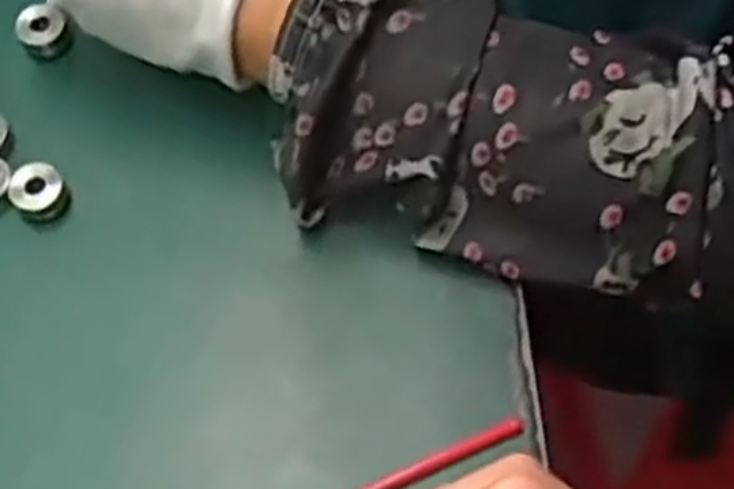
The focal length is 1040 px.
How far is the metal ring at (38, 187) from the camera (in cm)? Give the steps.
Endpoints: (6, 191), (69, 191)
True span ≈ 2.3 cm
Span in the image = 69 − 6 = 63 px
Distance from the camera = focal length × true span / span in the image = 1040 × 2.3 / 63 = 38.0 cm
